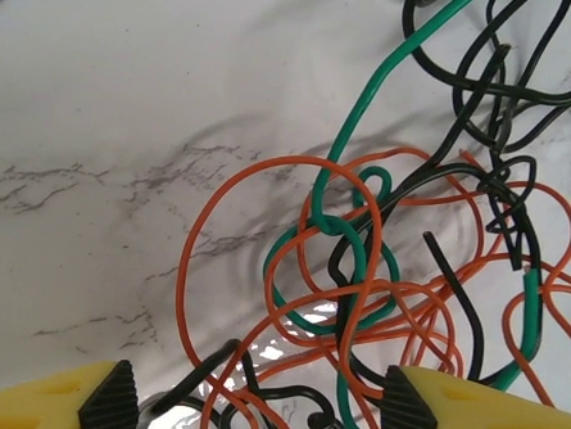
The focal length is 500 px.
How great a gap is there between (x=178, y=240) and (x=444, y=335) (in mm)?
93

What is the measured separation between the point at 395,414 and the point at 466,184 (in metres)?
0.100

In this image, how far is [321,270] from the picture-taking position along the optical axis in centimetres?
14.4

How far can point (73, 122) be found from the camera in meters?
0.112

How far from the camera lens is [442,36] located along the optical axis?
0.161 metres

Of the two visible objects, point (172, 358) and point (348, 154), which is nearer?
point (172, 358)

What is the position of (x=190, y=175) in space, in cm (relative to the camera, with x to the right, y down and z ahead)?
(-2.4, -1.0, 12.5)

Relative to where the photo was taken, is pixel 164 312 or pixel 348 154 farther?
pixel 348 154

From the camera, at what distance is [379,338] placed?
151 mm

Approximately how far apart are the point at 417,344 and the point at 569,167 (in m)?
0.092

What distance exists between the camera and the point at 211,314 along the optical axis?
12.9cm

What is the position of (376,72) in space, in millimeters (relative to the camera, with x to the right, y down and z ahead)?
(24, -38, 138)

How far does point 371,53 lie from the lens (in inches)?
5.85

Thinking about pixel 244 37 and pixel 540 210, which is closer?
pixel 244 37

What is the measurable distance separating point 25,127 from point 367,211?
0.295 feet

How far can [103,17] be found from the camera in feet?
0.375

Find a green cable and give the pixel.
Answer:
(386, 70)

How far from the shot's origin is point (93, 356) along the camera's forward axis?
0.380 ft
